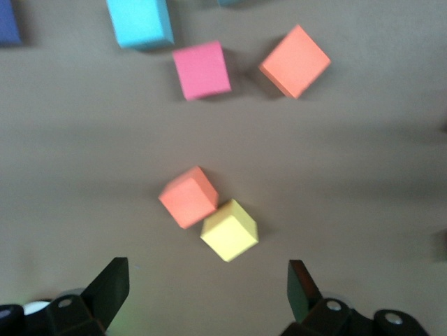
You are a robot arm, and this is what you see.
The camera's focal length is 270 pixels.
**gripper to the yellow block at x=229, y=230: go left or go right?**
right

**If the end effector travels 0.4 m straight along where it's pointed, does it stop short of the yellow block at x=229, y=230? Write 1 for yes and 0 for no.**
0

